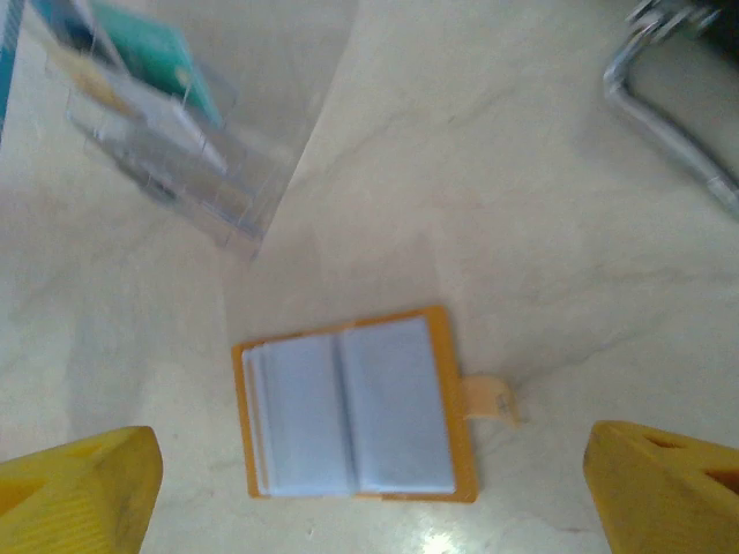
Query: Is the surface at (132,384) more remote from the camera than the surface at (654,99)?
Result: yes
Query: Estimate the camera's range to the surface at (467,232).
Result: 0.252 m
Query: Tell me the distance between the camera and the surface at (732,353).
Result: 0.192 m
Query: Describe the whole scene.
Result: A flat orange-brown item with two pale panels and a small tan tab lies on a light, veined surface. A wire rack holding flat items, one of them green, is at the upper left, and a bent metal bar is at the upper right. Two yellow gripper fingers reach in from the lower corners.
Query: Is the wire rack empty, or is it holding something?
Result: Holding some flat items
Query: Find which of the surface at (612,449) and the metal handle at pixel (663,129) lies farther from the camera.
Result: the metal handle at pixel (663,129)
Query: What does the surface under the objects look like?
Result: It is a pale, smooth surface with faint marble-like veins.
